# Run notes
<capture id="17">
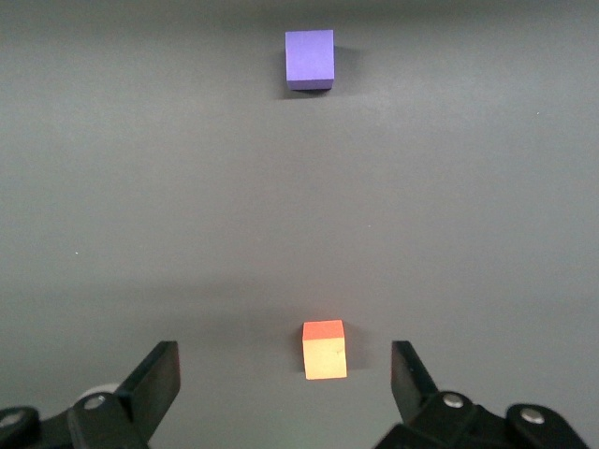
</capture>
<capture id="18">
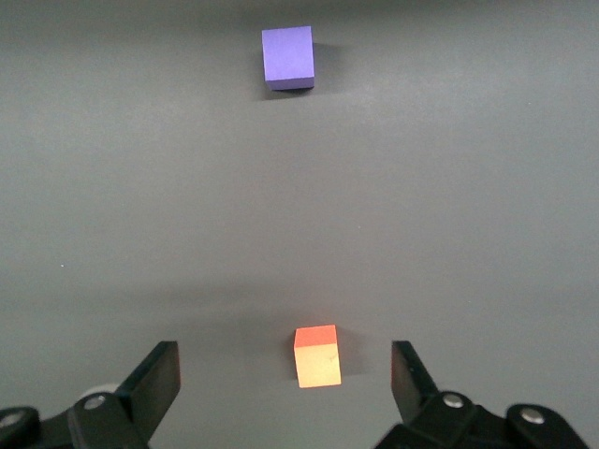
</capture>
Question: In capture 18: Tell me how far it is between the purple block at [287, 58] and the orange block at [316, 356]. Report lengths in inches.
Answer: 15.7 in

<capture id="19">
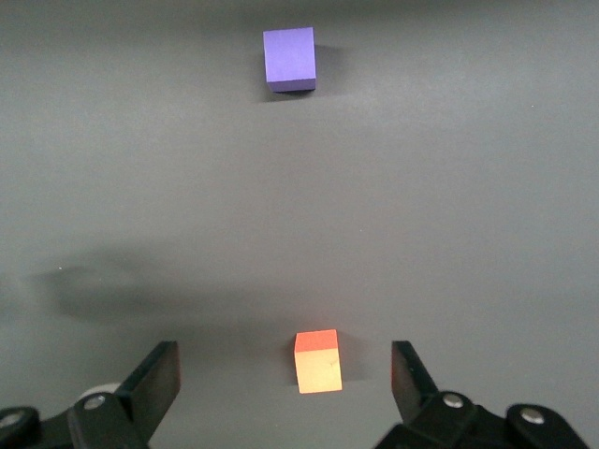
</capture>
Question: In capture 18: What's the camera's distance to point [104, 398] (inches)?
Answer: 4.2 in

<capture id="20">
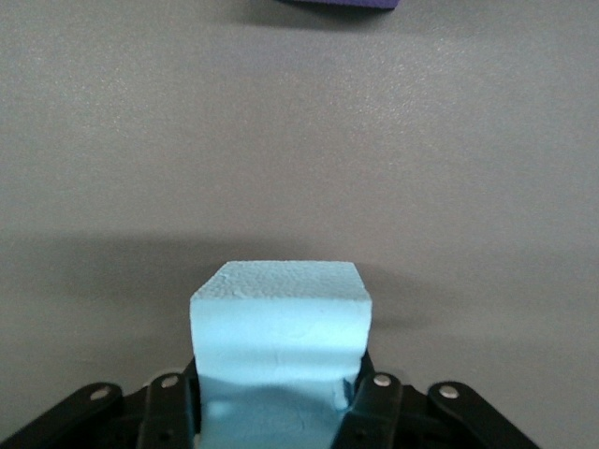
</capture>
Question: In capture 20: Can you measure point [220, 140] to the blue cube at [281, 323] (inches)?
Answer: 3.8 in

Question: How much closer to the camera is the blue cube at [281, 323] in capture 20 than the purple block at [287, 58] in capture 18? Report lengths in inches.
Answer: 12.4 in

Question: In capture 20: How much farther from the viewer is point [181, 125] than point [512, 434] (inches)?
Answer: 3.4 in

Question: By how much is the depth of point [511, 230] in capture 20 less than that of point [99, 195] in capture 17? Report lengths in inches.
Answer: 14.6 in

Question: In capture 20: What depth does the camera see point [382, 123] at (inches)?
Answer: 7.1 in

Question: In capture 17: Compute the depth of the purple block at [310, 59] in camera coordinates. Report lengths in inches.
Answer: 18.1 in

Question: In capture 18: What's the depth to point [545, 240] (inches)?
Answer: 20.7 in

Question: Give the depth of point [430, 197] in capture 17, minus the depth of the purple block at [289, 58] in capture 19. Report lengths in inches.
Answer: 3.9 in

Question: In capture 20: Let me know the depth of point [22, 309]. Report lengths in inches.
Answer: 7.3 in

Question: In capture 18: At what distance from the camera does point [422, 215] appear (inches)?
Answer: 20.8 in

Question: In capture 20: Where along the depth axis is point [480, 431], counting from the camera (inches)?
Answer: 3.6 in

